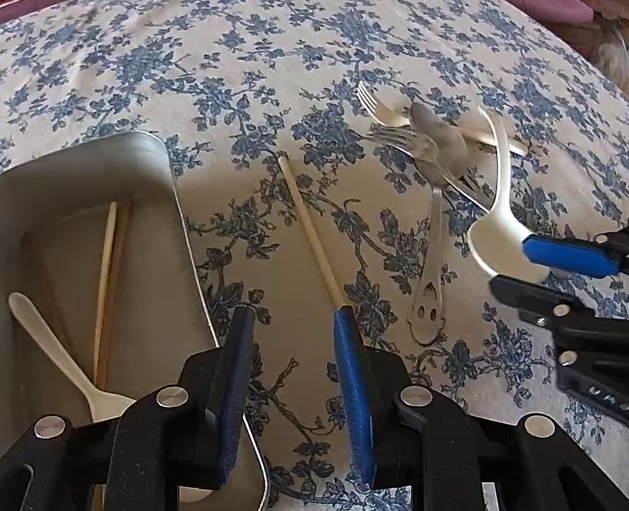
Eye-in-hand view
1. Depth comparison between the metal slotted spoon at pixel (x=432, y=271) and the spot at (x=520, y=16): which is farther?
The spot at (x=520, y=16) is farther.
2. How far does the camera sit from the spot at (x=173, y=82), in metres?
Its depth is about 0.318 m.
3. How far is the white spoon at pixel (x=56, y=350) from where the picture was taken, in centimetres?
It's 17.5 cm away.
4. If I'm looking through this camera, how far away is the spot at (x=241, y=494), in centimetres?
It's 16.3 cm away.
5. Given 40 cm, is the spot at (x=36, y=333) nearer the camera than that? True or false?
True.
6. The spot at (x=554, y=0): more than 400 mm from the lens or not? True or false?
True.
